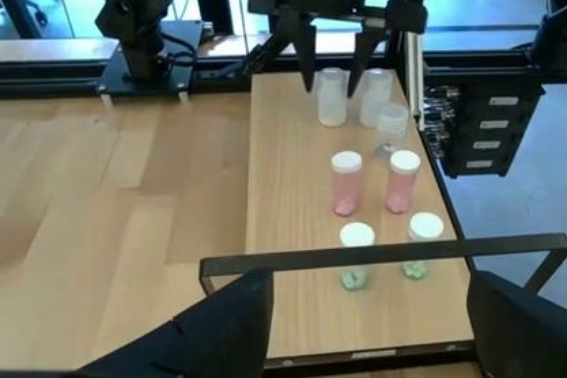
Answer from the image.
Operator: How far must the fingertips go to be at the white-capped round bottle at (333, 76)?
a. 435 mm
b. 848 mm
Robot: a
Operator: In 3D, how far are the fingertips from the translucent bottle at (348, 181)?
a. 599 mm
b. 2508 mm
c. 292 mm
d. 1225 mm
Robot: c
